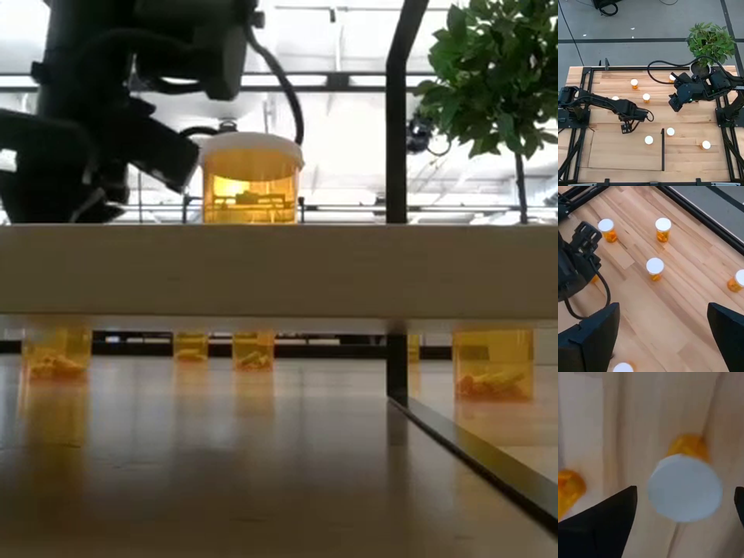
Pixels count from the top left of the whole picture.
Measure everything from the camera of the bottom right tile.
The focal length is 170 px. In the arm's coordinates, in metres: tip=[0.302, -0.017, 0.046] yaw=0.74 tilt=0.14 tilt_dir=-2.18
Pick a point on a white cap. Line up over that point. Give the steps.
White cap: pixel (685, 495)
Going straight down, the gripper lands at: (689, 495)
Offset right in the image ≈ -0.002 m
Offset up in the image ≈ 0.005 m
Image right, in the arm's axes = (cos(yaw), sin(yaw)) = (cos(0.74), sin(0.74)) = (0.738, 0.674)
Image up, in the arm's axes = (-sin(yaw), cos(yaw)) = (-0.674, 0.738)
Move = offset right × image right + offset up × image up = -0.002 × (0.738, 0.674) + 0.005 × (-0.674, 0.738) = (-0.005, 0.002) m
New position = tip + move = (0.302, -0.017) + (-0.005, 0.002) = (0.297, -0.015) m
Length of the move = √((-0.005)² + 0.002²) = 0.005 m
Lined up already (within 0.02 m)? 0.005 < 0.02, so yes
